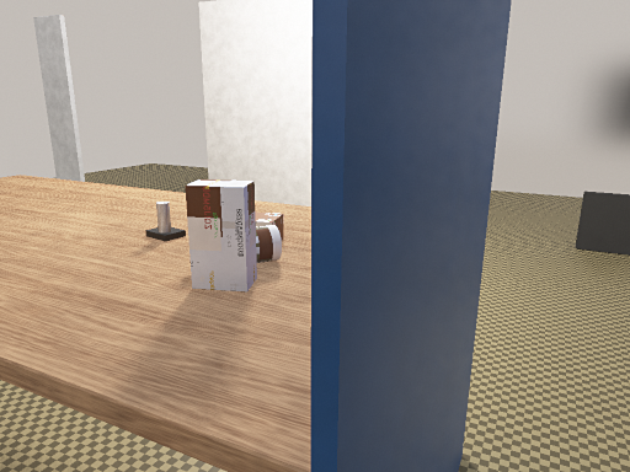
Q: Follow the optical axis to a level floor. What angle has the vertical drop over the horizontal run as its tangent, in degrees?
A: 16°
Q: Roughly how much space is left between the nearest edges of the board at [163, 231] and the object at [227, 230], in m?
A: 0.219 meters
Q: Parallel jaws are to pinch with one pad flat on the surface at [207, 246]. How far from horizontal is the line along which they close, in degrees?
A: 0°
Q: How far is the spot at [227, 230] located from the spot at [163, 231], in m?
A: 0.325 meters
